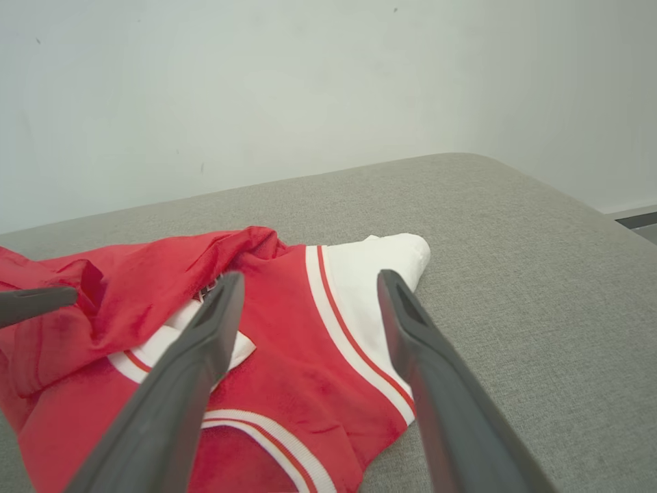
How far is the spot at pixel (x=612, y=194) from where the picture was taken? Round it.
0.78 m
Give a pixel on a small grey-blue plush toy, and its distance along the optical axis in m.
not found
